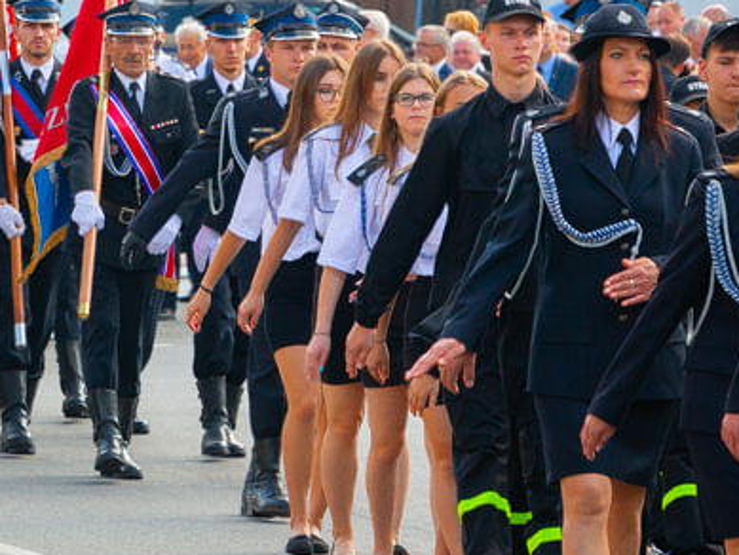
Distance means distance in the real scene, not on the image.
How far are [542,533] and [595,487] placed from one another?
0.92m

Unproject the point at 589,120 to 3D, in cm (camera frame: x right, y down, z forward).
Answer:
(66, -47, 858)

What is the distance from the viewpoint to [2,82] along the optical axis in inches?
582

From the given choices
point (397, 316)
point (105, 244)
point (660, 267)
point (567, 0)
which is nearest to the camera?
point (660, 267)

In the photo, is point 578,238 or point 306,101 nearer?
point 578,238

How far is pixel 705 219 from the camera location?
8048mm

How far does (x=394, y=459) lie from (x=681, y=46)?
165 inches

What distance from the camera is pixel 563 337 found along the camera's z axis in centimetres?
850

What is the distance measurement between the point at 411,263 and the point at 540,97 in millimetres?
712

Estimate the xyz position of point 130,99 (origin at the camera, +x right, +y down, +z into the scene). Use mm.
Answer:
(-1178, -874, 14087)

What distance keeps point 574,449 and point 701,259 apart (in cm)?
73

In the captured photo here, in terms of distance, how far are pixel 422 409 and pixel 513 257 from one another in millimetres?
869

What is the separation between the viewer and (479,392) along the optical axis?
31.4ft

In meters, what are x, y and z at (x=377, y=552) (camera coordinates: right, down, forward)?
(0.03, 1.00, 10.47)

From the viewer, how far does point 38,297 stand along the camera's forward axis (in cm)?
1493

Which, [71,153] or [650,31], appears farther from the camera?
[71,153]

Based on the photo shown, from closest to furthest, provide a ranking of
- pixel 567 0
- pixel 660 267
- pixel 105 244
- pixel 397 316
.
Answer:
pixel 660 267 → pixel 397 316 → pixel 105 244 → pixel 567 0

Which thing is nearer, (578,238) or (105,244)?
(578,238)

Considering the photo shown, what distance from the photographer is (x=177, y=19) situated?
28.5 metres

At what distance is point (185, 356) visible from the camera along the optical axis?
18270mm

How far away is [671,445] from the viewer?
1021 cm

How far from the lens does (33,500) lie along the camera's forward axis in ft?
40.4

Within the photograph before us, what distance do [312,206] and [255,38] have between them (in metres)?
7.17
